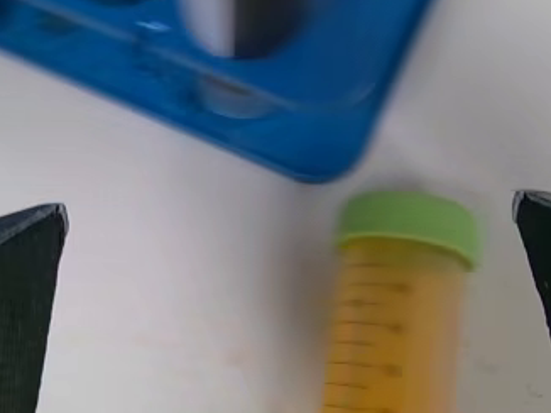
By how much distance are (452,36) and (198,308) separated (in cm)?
11.2

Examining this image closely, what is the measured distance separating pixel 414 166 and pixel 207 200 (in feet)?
0.20

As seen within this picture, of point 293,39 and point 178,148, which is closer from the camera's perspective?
point 293,39

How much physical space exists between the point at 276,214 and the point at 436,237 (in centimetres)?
4.8

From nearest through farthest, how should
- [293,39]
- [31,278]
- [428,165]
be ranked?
[31,278] < [293,39] < [428,165]

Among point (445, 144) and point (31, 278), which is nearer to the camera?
point (31, 278)

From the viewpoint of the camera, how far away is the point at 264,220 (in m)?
0.19

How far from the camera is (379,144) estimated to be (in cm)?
19.8

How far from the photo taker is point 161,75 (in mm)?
195

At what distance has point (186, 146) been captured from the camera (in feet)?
0.65

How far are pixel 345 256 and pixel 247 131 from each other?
0.05 metres

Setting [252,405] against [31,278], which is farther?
[252,405]

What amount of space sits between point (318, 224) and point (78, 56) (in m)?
0.09

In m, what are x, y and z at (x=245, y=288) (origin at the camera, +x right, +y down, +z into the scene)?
(-0.008, 0.022, 0.185)

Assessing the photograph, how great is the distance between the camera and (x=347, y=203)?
175 millimetres

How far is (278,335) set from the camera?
18.2 centimetres

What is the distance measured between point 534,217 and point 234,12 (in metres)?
0.07

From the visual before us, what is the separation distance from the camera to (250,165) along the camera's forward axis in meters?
0.20

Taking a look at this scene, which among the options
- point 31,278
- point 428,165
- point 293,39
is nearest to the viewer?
point 31,278

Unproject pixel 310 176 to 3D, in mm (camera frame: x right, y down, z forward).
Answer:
(10, -9, 193)

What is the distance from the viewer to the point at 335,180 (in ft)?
0.64

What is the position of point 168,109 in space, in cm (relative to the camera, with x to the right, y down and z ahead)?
(-3.2, -2.9, 19.7)

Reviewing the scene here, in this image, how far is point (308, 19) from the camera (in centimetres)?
15.5
